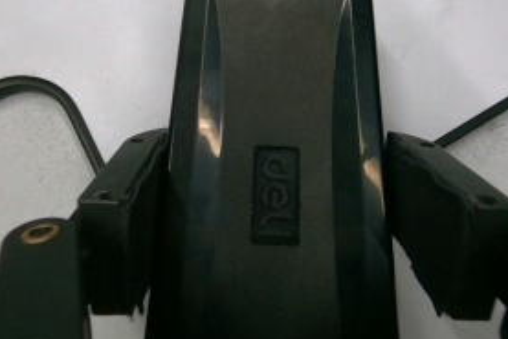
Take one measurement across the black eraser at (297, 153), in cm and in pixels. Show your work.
True size ~ 4.2 cm
Endpoints: (171, 153), (380, 153)
Size in pixels = 380 - 171 = 209 px
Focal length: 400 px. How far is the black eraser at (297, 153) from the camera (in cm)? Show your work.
Depth = focal length * true size / size in pixels = 400 * 4.2 / 209 = 8.0 cm
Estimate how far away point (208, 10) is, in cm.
9.1
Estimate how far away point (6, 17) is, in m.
0.132
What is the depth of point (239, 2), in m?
0.092
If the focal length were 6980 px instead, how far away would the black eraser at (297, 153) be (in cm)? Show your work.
Depth = focal length * true size / size in pixels = 6980 * 4.2 / 209 = 140.3 cm
